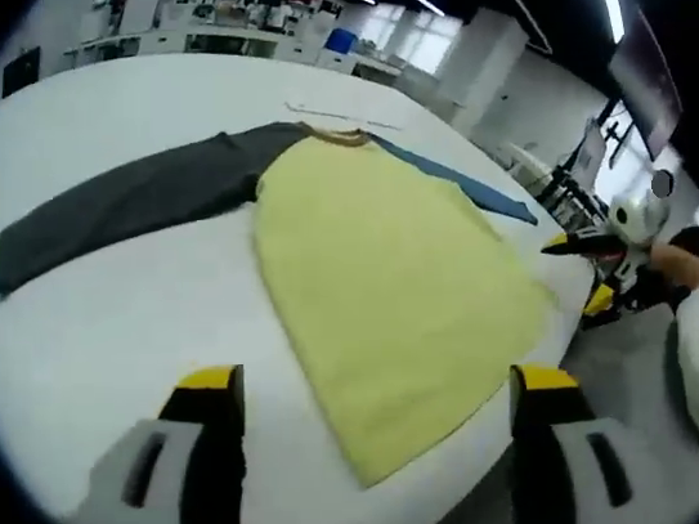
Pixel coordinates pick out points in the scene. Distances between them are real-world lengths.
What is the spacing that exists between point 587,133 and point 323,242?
994 millimetres

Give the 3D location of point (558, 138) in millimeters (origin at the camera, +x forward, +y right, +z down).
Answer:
(3341, 3590, -2165)

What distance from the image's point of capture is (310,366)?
0.164 metres

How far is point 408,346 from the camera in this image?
0.651 ft

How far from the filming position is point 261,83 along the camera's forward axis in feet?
1.717

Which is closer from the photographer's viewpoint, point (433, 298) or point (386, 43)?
point (433, 298)

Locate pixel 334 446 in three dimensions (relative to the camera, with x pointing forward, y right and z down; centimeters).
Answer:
(13.3, -1.2, 10.8)

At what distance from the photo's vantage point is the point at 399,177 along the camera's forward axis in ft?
1.281

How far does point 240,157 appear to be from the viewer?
282 mm

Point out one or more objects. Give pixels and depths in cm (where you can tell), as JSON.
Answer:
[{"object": "white worktop", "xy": [92, 326]}, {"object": "dark grey sleeve", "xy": [130, 204]}, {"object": "blue sleeve", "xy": [458, 178]}, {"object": "pale yellow fabric garment", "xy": [381, 273], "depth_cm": 24.1}]

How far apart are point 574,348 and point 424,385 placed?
10.95 inches

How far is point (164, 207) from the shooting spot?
7.78 inches

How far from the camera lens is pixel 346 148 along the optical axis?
39.5cm

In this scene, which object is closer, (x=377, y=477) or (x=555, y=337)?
(x=377, y=477)

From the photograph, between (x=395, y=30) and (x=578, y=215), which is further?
(x=395, y=30)

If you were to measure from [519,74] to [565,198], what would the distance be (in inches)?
157.90

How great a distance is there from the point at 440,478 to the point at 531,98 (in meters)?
5.653

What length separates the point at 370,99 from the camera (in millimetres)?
729
